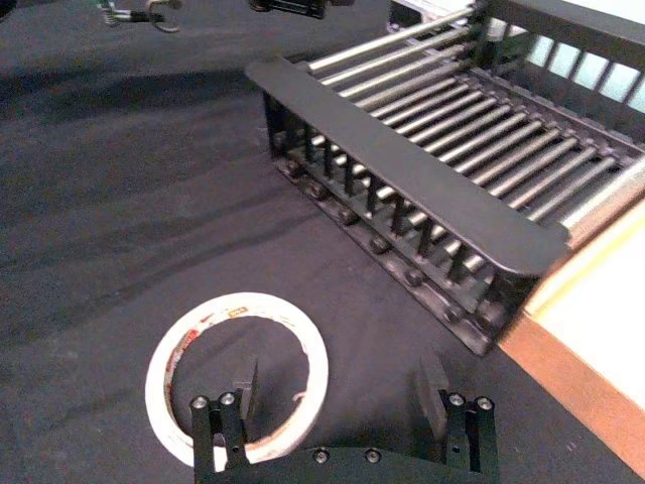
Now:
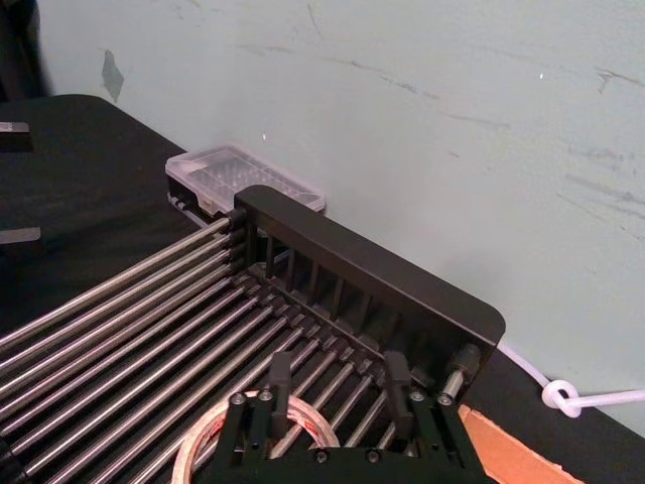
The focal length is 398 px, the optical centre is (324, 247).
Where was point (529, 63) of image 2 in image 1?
out of view
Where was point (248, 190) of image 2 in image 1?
out of view
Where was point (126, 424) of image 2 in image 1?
hidden
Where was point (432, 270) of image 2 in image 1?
out of view
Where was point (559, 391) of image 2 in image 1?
out of view
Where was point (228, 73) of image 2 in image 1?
out of view
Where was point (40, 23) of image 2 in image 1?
out of view
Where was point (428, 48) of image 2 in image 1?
out of view
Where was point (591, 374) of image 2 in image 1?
out of view
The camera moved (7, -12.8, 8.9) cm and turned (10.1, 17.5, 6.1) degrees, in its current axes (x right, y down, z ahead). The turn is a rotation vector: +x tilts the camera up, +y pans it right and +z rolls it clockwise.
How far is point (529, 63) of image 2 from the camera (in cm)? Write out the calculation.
Same point in image 1: out of view, so can't triangulate
Estimated depth ≈ 24.0 cm
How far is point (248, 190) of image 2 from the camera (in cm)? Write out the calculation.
Same point in image 1: out of view, so can't triangulate
Estimated depth ≈ 32.5 cm
